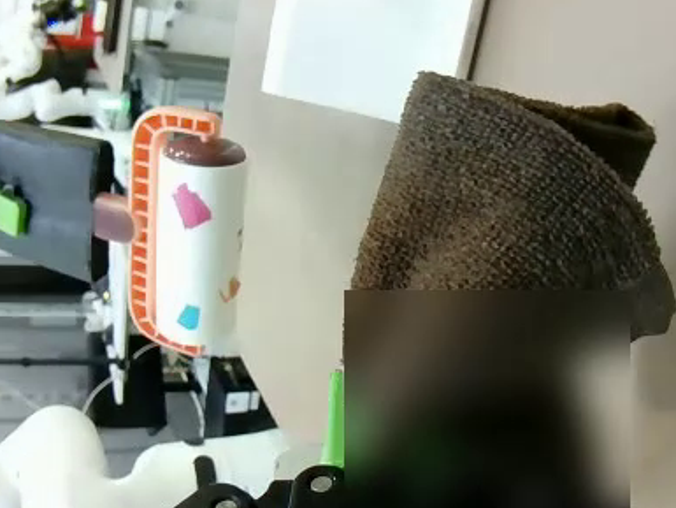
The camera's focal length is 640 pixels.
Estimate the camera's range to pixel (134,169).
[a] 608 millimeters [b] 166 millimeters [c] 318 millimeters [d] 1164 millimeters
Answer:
[c] 318 millimeters
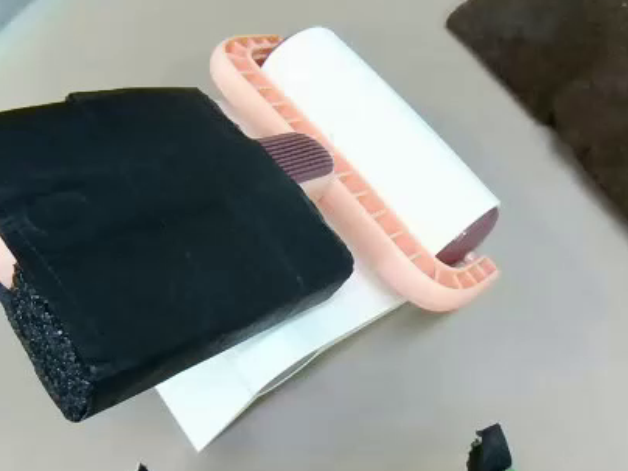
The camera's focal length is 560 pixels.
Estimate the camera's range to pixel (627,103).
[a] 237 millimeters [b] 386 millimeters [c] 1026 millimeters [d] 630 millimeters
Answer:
[a] 237 millimeters
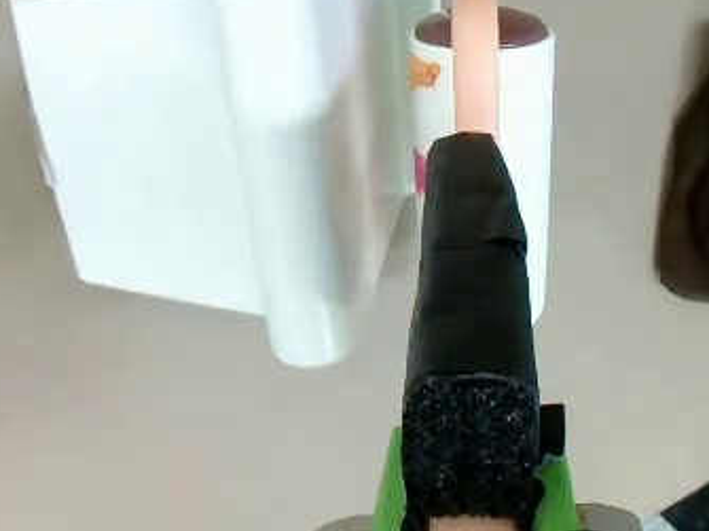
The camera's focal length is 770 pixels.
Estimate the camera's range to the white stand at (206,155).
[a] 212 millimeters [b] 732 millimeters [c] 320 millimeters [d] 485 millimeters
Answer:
[a] 212 millimeters
